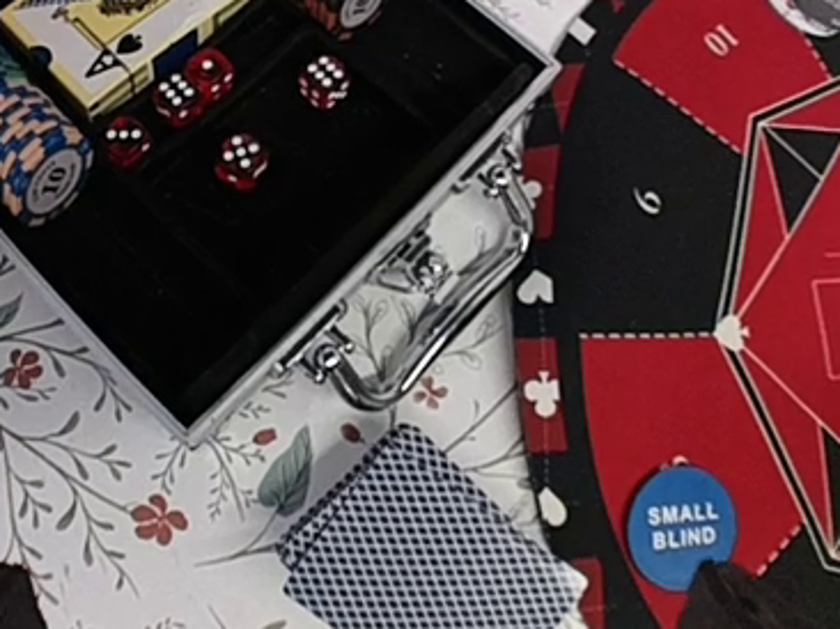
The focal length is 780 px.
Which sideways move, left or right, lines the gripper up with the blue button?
right
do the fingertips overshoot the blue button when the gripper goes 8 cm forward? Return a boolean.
false
